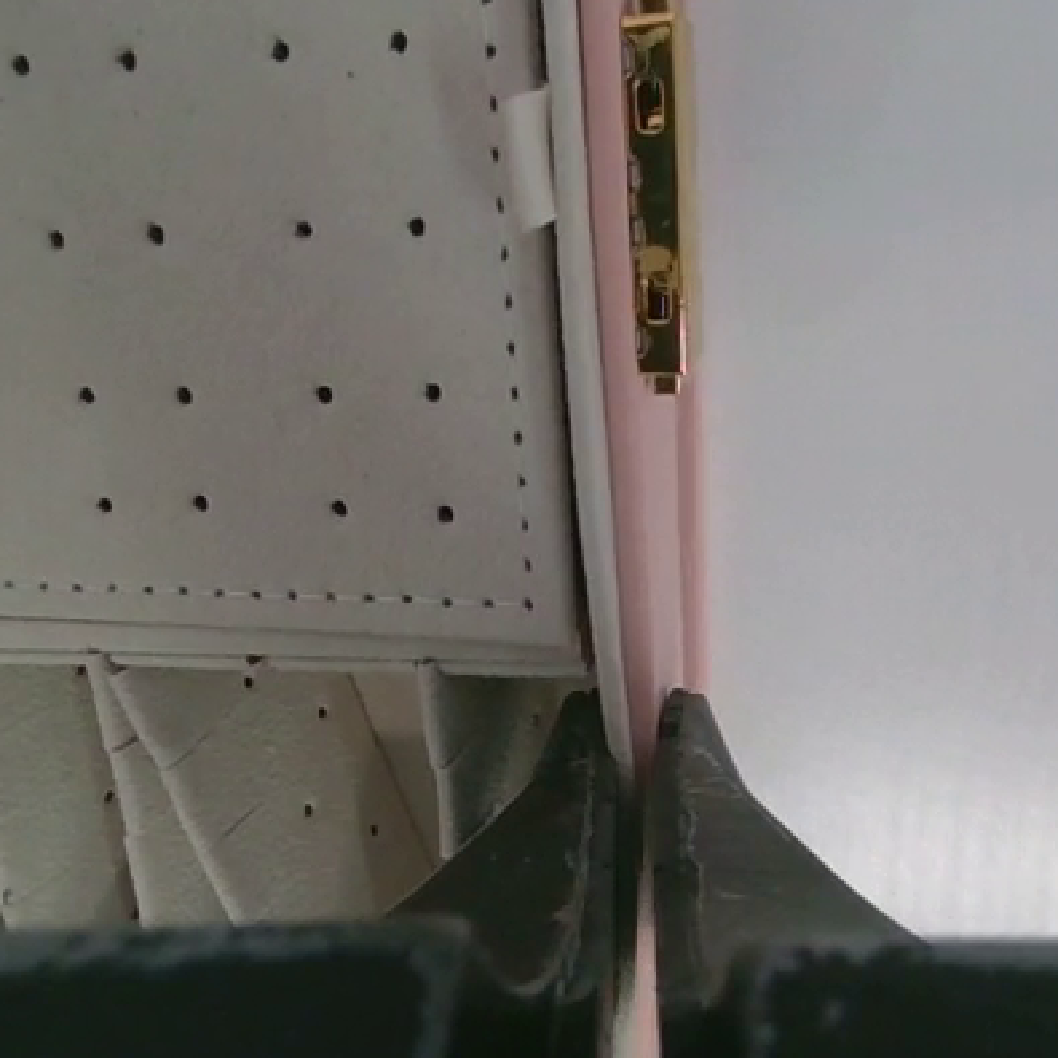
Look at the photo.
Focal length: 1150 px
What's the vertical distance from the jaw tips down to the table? The drop is 55 millimeters.
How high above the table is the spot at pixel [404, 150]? Its height is 76 millimeters.
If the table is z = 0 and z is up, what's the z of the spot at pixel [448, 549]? It's 76 millimeters up.
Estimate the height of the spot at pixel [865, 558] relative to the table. Its height is 0 millimeters.
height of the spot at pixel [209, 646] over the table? It's 77 millimeters up.
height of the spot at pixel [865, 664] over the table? Its height is 0 millimeters.
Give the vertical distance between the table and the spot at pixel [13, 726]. It's 71 millimeters up.
